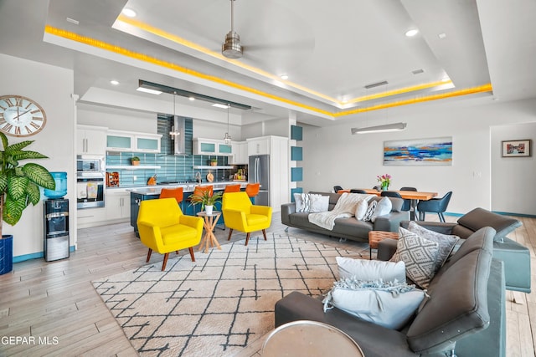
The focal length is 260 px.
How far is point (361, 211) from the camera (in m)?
4.312
